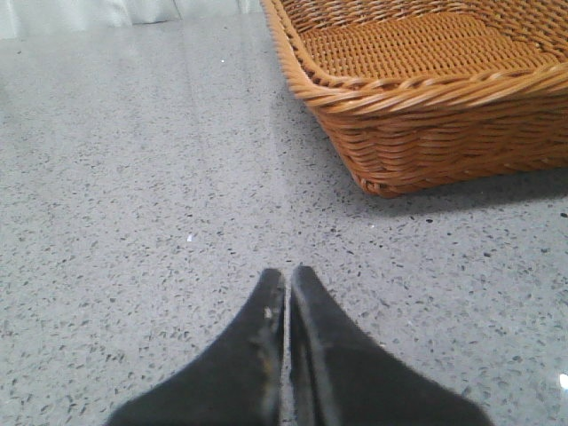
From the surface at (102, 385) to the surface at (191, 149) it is 6.4 inches.
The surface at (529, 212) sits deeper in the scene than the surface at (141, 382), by 2.1 inches.
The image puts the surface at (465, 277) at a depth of 6.9 inches.
